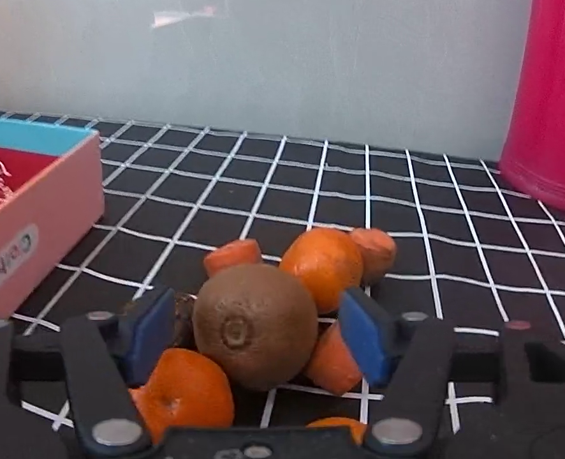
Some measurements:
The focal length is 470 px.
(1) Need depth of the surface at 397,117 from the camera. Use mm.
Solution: 449 mm
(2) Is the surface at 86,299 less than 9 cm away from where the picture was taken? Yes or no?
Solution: no
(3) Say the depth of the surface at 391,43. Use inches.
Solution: 16.4 in
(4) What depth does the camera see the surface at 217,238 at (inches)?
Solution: 11.0 in
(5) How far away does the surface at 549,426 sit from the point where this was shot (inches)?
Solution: 2.2 in
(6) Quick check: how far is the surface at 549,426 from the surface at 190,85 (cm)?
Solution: 46.1 cm
